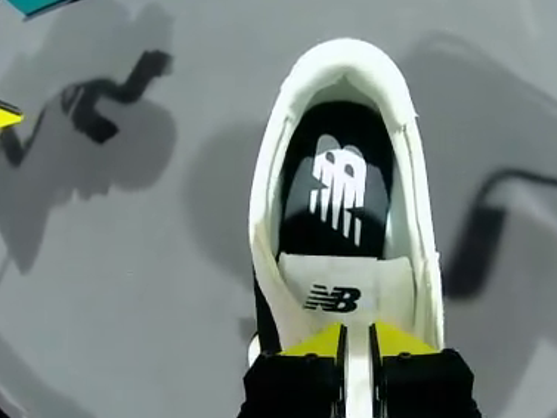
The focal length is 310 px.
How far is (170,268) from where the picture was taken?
0.230 meters

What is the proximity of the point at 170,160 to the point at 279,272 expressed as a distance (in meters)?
0.153

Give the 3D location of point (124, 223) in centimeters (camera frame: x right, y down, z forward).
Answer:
(-12.9, 1.2, 23.9)

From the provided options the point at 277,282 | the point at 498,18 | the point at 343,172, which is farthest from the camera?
the point at 498,18

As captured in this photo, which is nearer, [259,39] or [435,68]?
[435,68]

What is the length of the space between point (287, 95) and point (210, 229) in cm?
13.5

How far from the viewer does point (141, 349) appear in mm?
232

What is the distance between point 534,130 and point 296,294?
0.231 meters

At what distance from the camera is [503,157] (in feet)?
0.629

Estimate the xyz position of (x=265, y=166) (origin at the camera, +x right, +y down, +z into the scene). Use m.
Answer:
(-0.006, -0.018, 0.135)

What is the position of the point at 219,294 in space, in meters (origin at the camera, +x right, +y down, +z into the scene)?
(-0.045, 0.061, 0.222)

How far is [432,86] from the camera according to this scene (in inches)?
8.05

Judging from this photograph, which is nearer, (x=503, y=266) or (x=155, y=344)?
(x=503, y=266)

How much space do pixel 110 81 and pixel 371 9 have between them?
0.802ft

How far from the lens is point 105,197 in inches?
9.62

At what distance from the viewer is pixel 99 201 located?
0.245 m

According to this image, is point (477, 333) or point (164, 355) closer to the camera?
point (477, 333)

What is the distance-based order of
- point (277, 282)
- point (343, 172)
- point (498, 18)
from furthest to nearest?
point (498, 18) → point (343, 172) → point (277, 282)

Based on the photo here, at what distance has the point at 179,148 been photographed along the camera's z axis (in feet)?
0.767

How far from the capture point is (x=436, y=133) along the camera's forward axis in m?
0.202

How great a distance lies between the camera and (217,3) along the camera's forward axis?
0.239m

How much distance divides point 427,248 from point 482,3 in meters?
0.259

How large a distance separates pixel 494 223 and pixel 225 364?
231 millimetres
